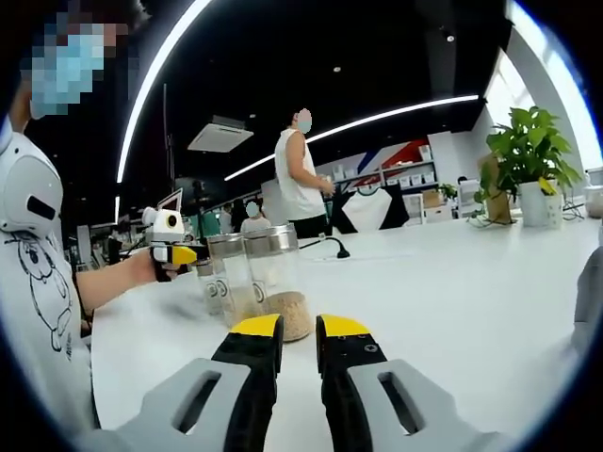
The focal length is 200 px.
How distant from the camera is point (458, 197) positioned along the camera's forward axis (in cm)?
206.6

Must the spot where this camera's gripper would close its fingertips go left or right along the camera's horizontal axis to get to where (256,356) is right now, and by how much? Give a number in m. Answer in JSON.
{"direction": "left", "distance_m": 0.029}

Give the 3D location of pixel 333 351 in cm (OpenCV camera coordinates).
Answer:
(1.4, 5.4, 7.1)

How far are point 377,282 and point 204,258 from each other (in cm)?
28.3

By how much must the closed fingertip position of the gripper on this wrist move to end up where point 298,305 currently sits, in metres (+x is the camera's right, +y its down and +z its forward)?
(-0.013, 0.025, 0.061)

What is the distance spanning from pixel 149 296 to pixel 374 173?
538.0cm

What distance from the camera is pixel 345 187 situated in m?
5.414

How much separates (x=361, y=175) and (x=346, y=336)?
550.9cm

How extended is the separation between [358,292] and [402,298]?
0.258ft

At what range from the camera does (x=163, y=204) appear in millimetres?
897

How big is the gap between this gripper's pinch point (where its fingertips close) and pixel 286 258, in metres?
0.068

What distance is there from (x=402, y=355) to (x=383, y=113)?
3901 mm

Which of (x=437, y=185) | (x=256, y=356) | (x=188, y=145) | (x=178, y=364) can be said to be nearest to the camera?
(x=256, y=356)

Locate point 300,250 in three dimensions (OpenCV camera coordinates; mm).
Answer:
(2, 106, 867)

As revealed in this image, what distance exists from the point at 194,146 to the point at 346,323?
12.579ft

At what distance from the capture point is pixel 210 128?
8.731 ft

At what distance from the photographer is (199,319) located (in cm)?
26.0

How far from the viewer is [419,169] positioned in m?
4.226

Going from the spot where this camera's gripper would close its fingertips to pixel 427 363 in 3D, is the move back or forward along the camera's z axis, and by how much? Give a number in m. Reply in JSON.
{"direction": "back", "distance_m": 0.024}

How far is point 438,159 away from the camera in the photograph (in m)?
3.895

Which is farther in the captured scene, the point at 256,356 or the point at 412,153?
the point at 412,153

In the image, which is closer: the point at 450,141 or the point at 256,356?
the point at 256,356

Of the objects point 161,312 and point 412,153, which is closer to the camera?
point 161,312

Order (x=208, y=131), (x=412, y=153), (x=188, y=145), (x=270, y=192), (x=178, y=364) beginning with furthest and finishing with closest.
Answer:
(x=270, y=192)
(x=412, y=153)
(x=188, y=145)
(x=208, y=131)
(x=178, y=364)

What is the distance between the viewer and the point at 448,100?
2.352 meters

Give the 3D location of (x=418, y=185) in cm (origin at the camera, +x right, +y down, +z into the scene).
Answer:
(296.0, -99.0, 423.8)

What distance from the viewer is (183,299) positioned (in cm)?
35.8
